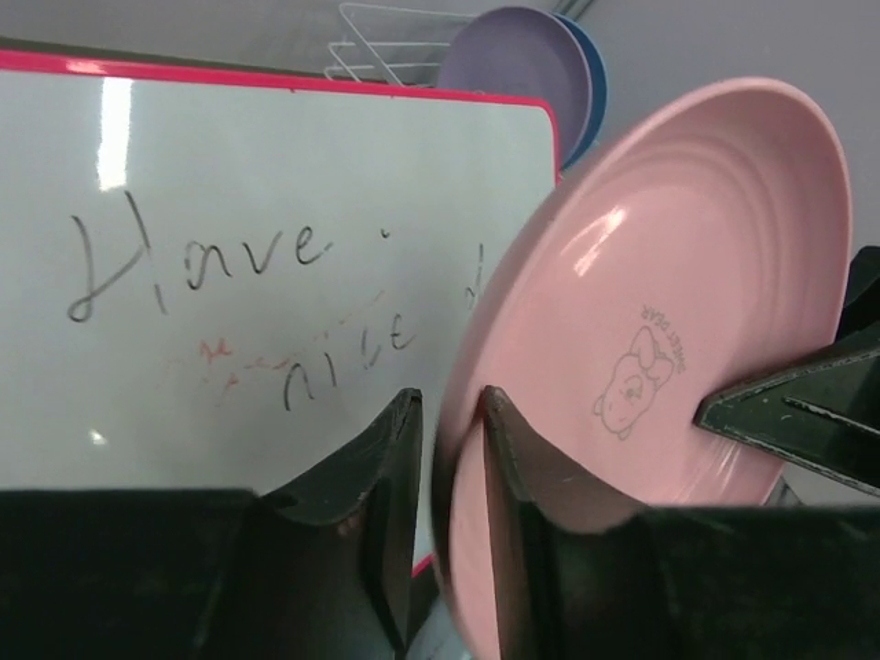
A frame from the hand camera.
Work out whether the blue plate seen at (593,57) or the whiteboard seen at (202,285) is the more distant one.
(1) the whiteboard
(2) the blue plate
2
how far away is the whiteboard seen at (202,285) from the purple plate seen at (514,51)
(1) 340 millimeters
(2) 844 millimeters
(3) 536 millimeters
3
